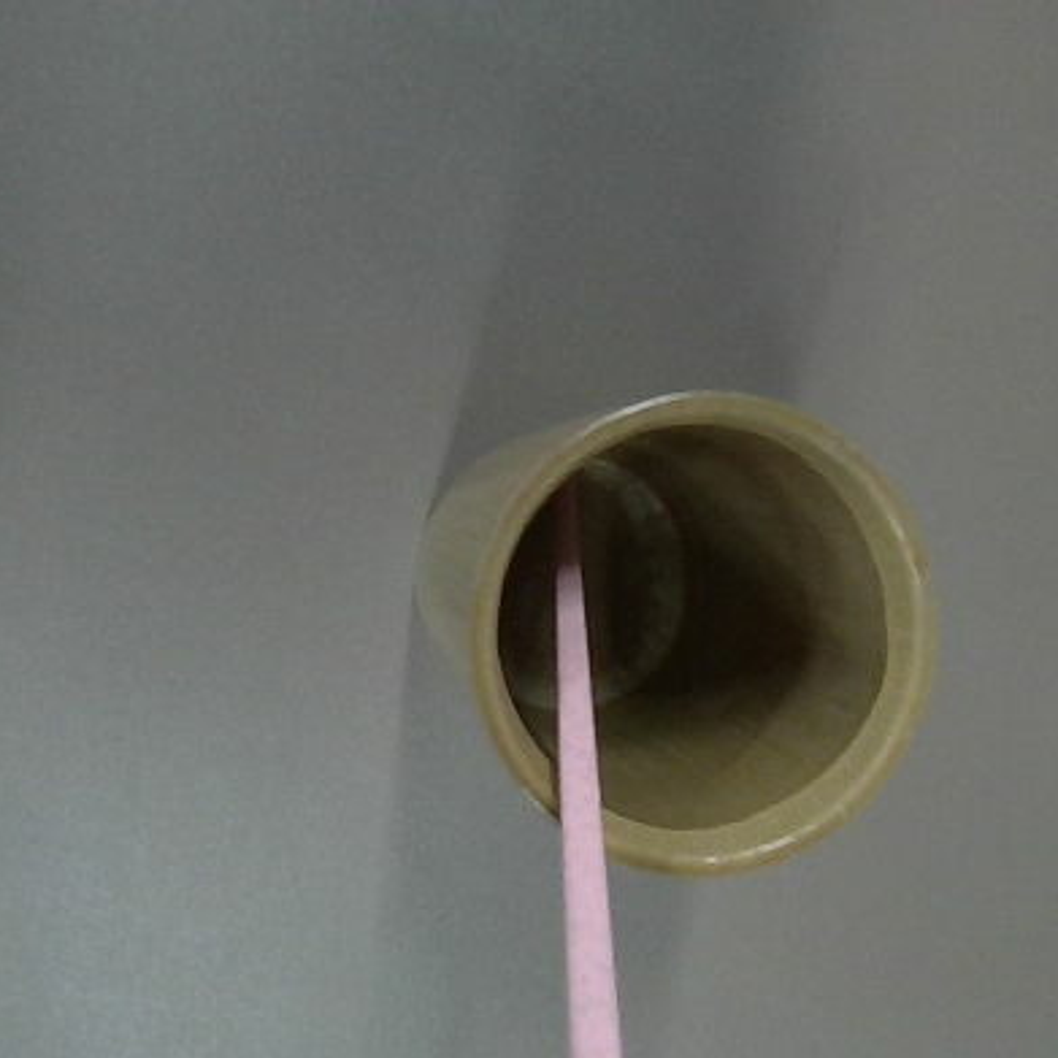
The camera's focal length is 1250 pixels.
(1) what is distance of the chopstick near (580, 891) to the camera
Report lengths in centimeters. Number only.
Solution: 17.6
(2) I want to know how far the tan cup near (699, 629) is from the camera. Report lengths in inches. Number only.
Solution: 12.3
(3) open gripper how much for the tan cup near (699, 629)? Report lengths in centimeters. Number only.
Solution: 8.2
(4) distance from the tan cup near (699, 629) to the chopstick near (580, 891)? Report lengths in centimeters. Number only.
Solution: 14.6
